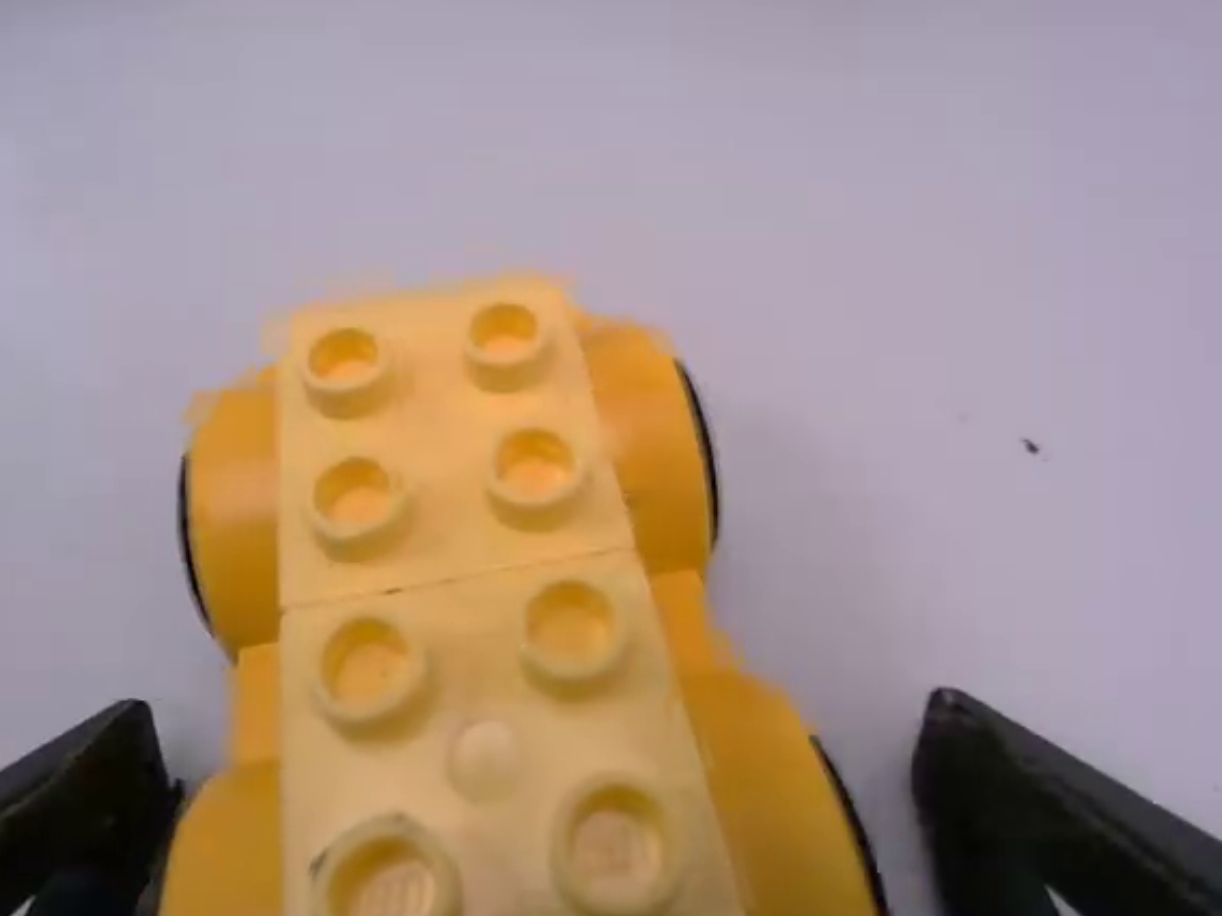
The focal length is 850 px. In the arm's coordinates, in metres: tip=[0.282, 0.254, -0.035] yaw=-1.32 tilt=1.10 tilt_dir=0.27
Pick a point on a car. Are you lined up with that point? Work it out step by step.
Car: at (460, 619)
Where the gripper would land, going straight down: (541, 744)
Gap right in the picture ≈ -0.006 m
Gap up in the picture ≈ 0.001 m
Picture right, in the arm's axes = (cos(yaw), sin(yaw)) = (cos(-1.32), sin(-1.32)) = (0.248, -0.969)
Picture up, in the arm's axes = (-sin(yaw), cos(yaw)) = (0.969, 0.248)
Move = gap right × picture right + gap up × picture up = -0.006 × (0.248, -0.969) + 0.001 × (0.969, 0.248) = (-0.001, 0.006) m
New position = tip + move = (0.282, 0.254) + (-0.001, 0.006) = (0.281, 0.260) m
Length of the move = √((-0.001)² + 0.006²) = 0.006 m
Lined up (within 0.02 m)? 0.006 < 0.02, so yes
